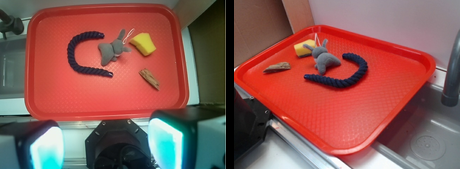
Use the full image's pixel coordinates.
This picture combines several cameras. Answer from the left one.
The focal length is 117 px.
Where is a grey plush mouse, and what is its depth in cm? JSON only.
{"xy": [110, 50], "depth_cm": 26.4}
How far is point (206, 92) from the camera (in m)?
0.280
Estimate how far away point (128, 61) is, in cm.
29.6
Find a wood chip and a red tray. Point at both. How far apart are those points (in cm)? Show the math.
Wood chip: pixel (149, 78), depth ≈ 27.5 cm
Red tray: pixel (70, 102), depth ≈ 28.6 cm
Offset in the image plane ≈ 20.0 cm
Depth offset = 28.6 - 27.5 = 1.1 cm
Straight-line distance = √(offset in the image plane² + depth offset²) = √(20.0² + 1.1²) = 20.0 cm
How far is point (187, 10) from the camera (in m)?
0.260
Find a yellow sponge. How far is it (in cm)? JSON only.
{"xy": [143, 43], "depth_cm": 27.1}
